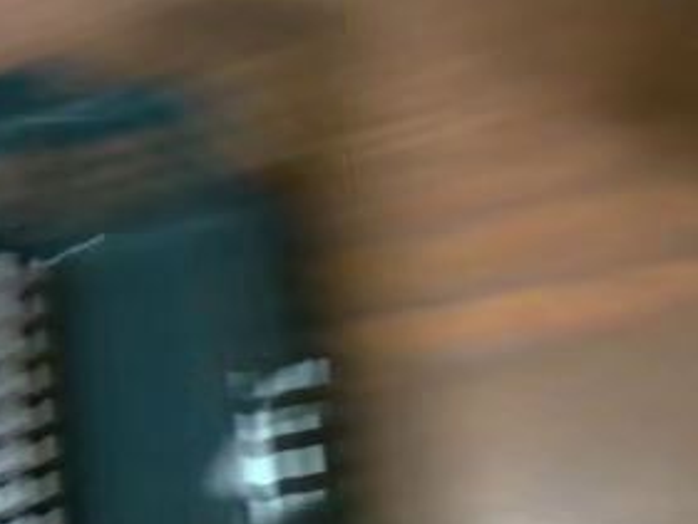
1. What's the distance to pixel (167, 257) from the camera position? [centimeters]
approx. 29.7 centimeters
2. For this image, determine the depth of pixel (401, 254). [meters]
approx. 0.278 meters
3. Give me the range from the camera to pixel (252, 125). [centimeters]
approx. 30.2 centimeters
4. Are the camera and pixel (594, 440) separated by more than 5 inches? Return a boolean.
true
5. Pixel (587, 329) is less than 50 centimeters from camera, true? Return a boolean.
true
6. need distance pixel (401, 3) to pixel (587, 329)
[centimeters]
approx. 13.0 centimeters
